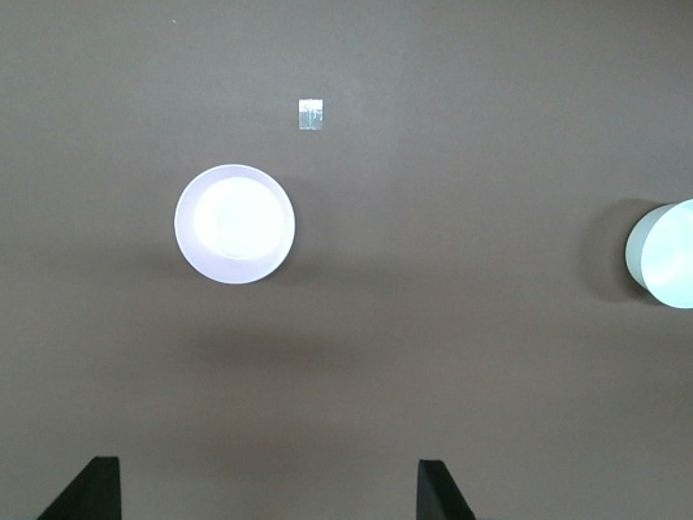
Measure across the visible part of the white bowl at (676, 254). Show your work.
Real size ≈ 11.1 cm
Edges: (669, 204), (669, 306)
Apparent size = 306 - 204 = 102 px
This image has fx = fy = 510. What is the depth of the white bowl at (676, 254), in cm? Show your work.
Depth = focal length × real size / apparent size = 510 × 11.1 / 102 = 55.5 cm
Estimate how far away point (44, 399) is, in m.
0.587
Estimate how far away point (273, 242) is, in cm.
55.2
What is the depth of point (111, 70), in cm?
51.0
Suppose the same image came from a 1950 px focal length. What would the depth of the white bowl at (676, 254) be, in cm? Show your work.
Depth = focal length × real size / apparent size = 1950 × 11.1 / 102 = 212.2 cm
